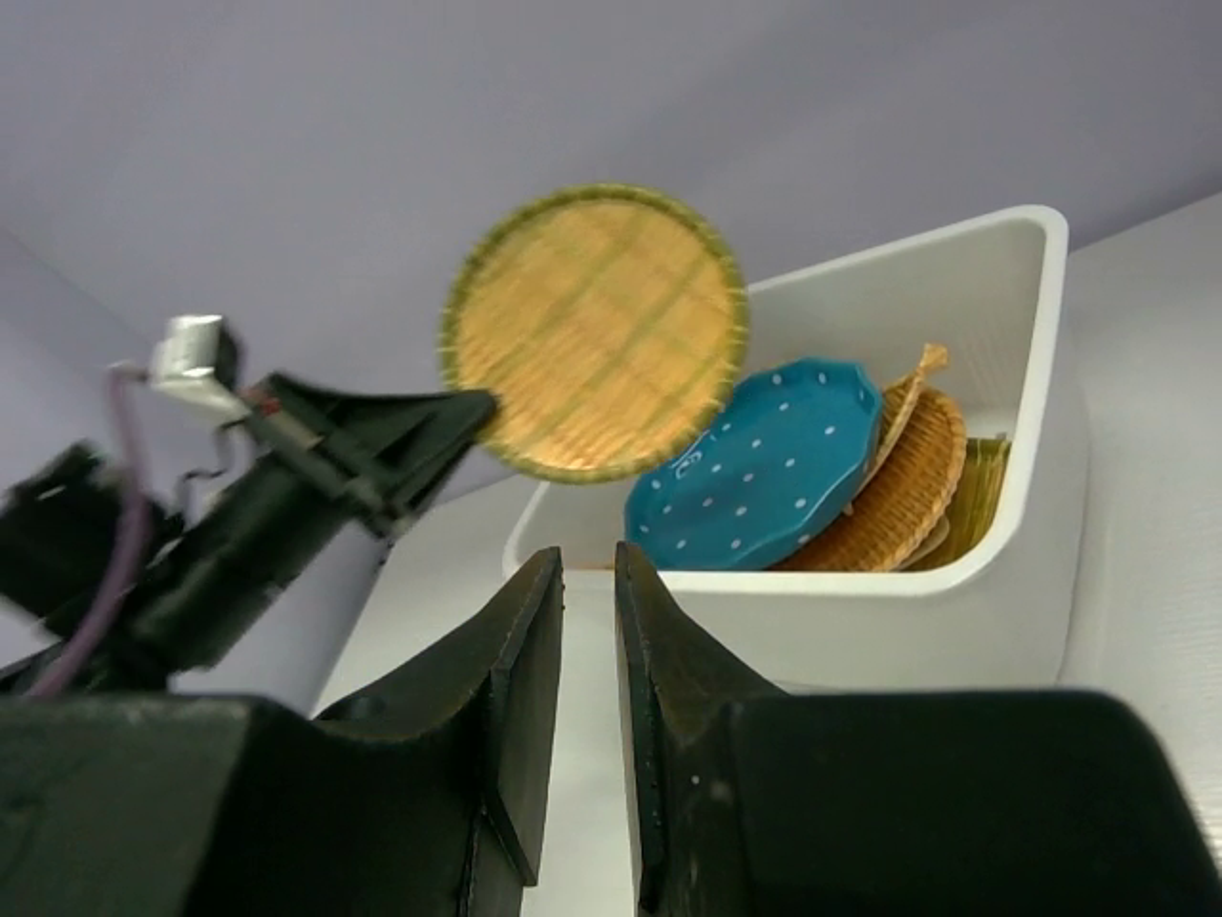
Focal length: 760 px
Operator: Does the part of the bin at column 898, row 619 fall inside the right half of the frame?
Robot: Yes.
Operator: Want the bin at column 898, row 619 farther from the image centre? Push it from which side, left or right?
Robot: Left.
